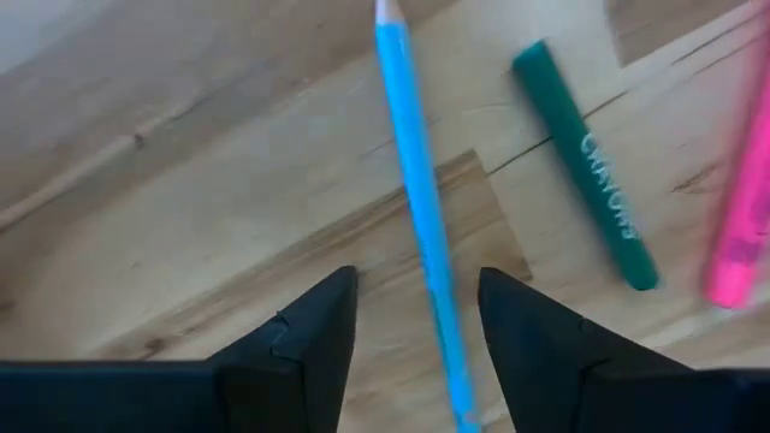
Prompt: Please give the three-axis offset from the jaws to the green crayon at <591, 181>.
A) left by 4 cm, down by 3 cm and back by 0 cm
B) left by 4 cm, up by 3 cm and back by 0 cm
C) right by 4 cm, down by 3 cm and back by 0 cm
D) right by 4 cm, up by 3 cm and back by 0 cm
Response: D) right by 4 cm, up by 3 cm and back by 0 cm

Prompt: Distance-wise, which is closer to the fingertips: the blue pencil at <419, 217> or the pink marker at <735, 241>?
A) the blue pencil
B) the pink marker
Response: A) the blue pencil

